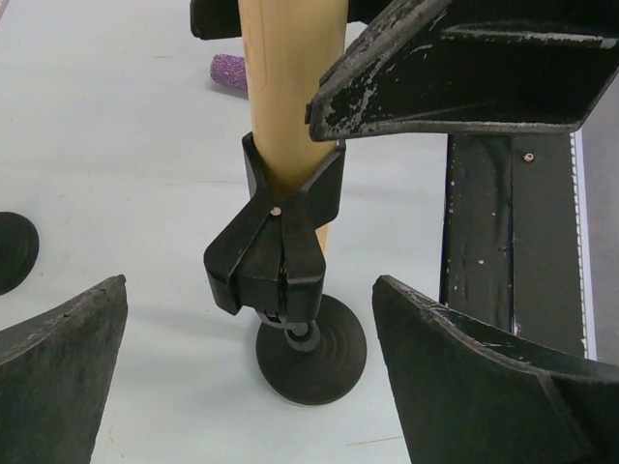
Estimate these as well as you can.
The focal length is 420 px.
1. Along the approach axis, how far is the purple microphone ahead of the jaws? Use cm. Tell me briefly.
Estimated 41.2 cm.
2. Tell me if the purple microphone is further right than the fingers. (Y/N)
N
